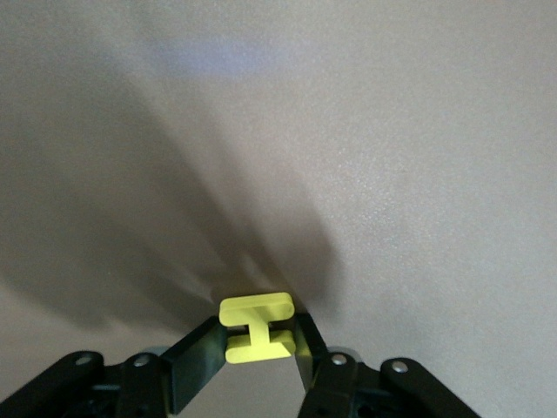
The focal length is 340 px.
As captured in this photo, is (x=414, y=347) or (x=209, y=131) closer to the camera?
(x=209, y=131)

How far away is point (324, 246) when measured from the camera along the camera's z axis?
140 millimetres

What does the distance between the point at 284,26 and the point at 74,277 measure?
0.420 feet

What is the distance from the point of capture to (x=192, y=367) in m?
0.118

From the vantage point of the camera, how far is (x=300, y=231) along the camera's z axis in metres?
0.138

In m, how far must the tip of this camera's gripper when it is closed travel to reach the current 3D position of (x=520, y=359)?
0.129

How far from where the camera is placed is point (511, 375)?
16.9 centimetres

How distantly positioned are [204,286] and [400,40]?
0.396ft

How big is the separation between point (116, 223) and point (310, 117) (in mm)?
86

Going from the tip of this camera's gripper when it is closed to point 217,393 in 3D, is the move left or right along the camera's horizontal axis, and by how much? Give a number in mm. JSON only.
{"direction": "left", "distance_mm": 21}

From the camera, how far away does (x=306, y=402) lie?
0.088 meters

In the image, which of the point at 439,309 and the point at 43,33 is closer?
the point at 43,33

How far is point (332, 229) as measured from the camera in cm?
13.8

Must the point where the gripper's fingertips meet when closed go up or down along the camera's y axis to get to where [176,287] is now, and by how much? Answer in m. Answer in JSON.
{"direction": "up", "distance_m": 0.030}

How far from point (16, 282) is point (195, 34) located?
0.404 feet

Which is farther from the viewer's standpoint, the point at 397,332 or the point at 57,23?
the point at 397,332

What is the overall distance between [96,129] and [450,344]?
0.179m

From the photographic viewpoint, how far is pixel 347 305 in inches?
5.89

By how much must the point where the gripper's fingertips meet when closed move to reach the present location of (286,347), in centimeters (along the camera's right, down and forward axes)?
(1.3, -0.5, -2.1)

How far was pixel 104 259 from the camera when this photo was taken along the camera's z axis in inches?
5.41

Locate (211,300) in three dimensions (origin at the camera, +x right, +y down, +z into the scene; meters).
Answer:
(-0.030, 0.038, 0.146)

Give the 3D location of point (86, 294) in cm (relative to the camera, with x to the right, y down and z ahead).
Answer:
(-8.3, 3.5, 14.2)

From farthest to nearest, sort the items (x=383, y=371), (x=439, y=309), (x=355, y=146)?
(x=439, y=309), (x=355, y=146), (x=383, y=371)

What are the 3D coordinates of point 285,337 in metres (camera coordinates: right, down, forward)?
(0.002, 0.054, 0.146)

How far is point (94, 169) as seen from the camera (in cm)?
12.6

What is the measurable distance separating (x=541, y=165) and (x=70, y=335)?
0.694 ft

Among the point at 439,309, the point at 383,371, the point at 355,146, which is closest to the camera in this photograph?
the point at 383,371
